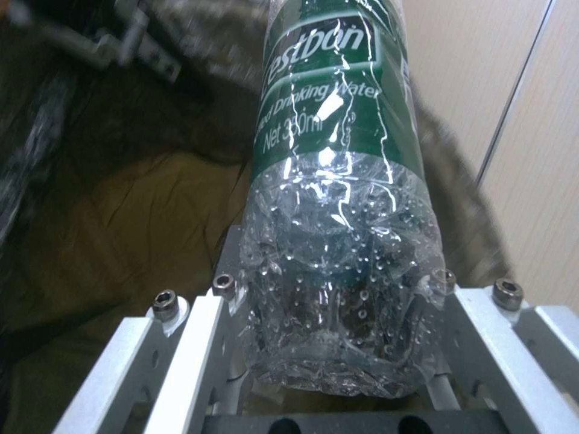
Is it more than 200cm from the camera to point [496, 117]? no
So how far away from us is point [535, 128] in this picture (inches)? 32.8in
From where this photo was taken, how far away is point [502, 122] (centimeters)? 91.5cm
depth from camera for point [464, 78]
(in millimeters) 1041mm
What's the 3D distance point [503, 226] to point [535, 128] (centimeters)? 22.6cm
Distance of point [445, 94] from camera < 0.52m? no
